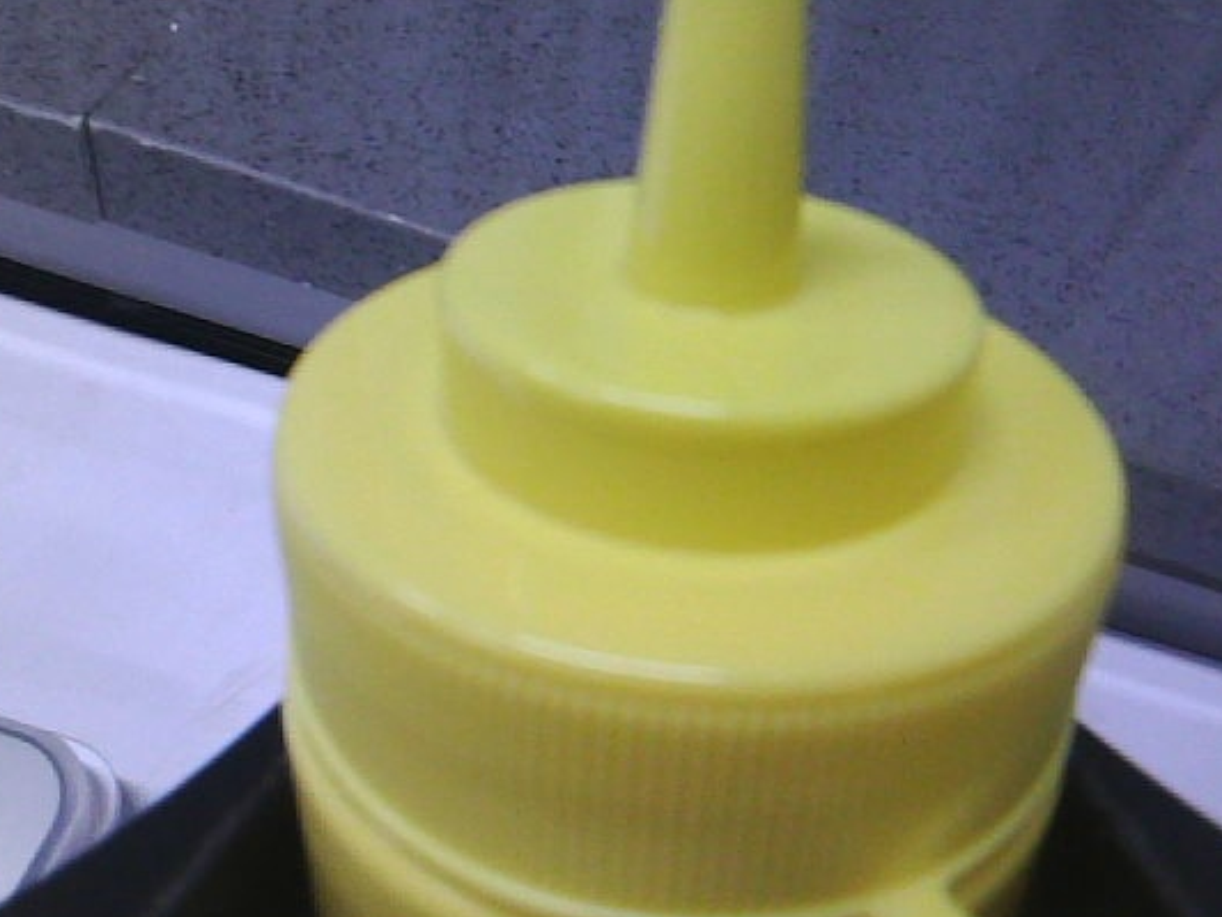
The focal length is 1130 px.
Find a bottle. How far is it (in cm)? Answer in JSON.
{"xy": [701, 541], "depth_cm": 6.9}
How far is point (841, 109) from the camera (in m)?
0.45
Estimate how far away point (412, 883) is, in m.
0.07
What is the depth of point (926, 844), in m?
0.07
